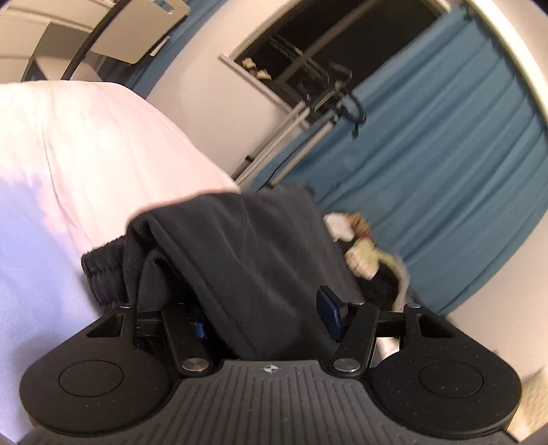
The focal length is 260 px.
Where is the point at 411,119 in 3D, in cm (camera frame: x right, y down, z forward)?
(80.3, -63.0, 120.1)

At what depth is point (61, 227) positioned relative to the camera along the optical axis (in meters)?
0.15

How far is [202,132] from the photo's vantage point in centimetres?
142.5

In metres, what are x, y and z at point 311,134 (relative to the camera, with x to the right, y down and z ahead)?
(0.200, -0.459, 1.157)

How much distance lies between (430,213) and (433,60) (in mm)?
954

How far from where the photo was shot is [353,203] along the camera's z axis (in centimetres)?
144.5

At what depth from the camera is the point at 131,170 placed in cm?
26.1

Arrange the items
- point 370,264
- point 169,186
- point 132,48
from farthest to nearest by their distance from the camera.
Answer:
1. point 370,264
2. point 132,48
3. point 169,186

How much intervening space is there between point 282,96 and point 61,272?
1517 mm

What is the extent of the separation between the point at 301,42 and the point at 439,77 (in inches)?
34.71

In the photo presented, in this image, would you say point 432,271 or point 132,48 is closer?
point 132,48

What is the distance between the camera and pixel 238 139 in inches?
55.80

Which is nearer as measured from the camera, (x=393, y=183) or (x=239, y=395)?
(x=239, y=395)

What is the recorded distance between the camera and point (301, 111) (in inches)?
43.22

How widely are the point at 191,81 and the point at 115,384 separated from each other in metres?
1.66

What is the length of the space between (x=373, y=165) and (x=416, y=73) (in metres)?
0.63

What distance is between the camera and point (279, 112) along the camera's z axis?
1344mm

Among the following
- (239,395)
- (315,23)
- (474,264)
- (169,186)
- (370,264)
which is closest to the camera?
(239,395)

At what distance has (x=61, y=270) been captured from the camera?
13.6cm

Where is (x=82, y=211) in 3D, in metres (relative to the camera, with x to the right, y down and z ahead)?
(-0.162, -0.017, 0.180)

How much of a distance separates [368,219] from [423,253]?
43.9cm

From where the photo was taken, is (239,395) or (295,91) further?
(295,91)

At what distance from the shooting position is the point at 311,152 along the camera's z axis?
1345 millimetres
